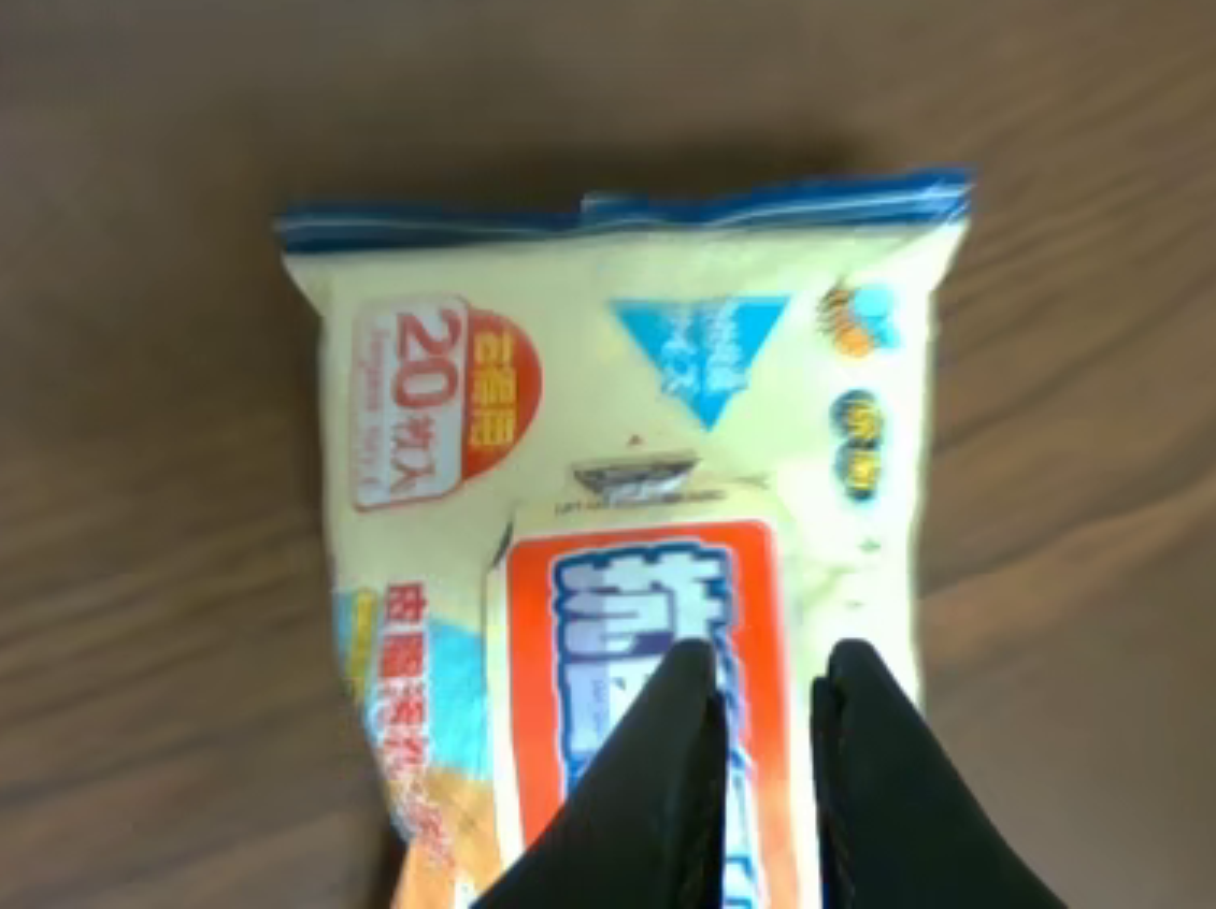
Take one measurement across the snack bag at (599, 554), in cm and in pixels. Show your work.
Actual span ≈ 9.2 cm
Edges: (333, 570), (909, 537)
Span in the image = √((909 − 333)² + (570 − 537)²) = 577 px
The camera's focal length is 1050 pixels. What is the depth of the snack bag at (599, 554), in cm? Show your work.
Distance = focal length × actual span ÷ span in the image = 1050 × 9.2 ÷ 577 = 16.7 cm
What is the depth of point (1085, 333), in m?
0.254
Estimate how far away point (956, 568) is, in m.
0.230
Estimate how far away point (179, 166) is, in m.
0.215
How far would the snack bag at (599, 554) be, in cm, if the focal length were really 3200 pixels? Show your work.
Distance = focal length × actual span ÷ span in the image = 3200 × 9.2 ÷ 577 = 51.0 cm
